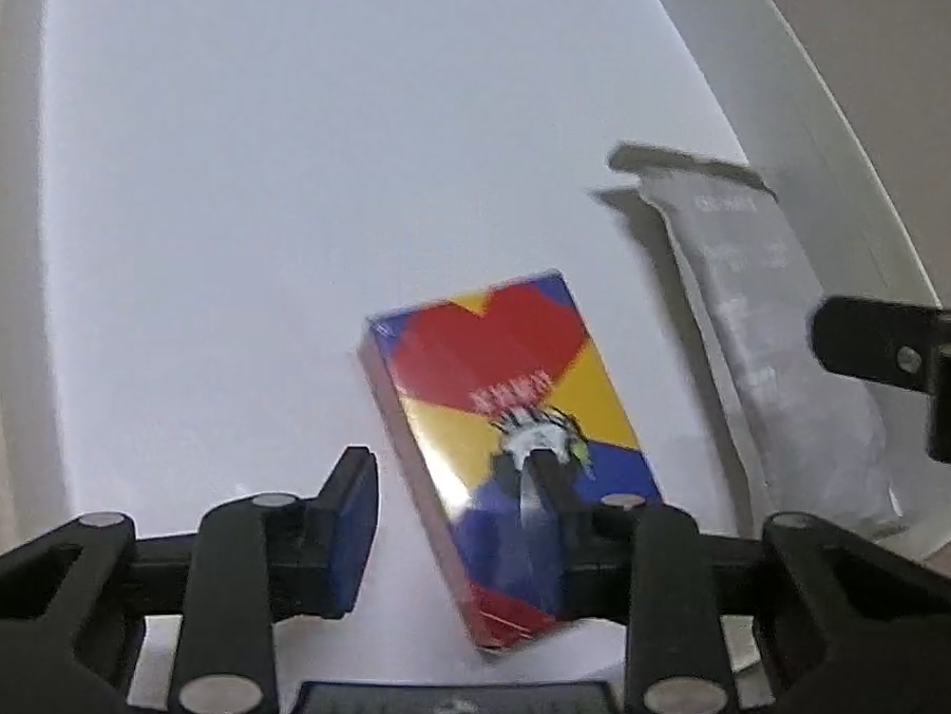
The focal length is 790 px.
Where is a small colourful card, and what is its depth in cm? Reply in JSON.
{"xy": [487, 378], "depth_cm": 20.4}
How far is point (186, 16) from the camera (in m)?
0.26
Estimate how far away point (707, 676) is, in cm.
6.4
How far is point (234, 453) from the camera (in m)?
0.20
